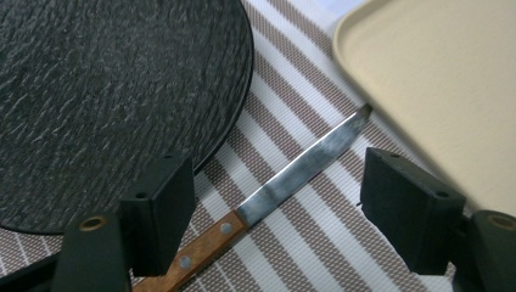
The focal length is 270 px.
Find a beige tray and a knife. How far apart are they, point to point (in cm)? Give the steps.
Beige tray: pixel (438, 78), depth: about 17.2 cm
Knife: pixel (317, 151), depth: about 16.7 cm
Gap in the image plane: about 9.4 cm
Depth gap = 17.2 - 16.7 = 0.5 cm
Straight-line distance = sqrt(gap in the image plane^2 + depth gap^2) = sqrt(9.4^2 + 0.5^2) = 9.4 cm
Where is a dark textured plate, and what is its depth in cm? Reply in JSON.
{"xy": [104, 96], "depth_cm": 18.3}
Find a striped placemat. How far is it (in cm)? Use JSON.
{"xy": [292, 104], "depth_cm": 17.9}
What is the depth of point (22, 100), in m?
0.180
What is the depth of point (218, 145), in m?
0.157
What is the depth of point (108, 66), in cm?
19.0
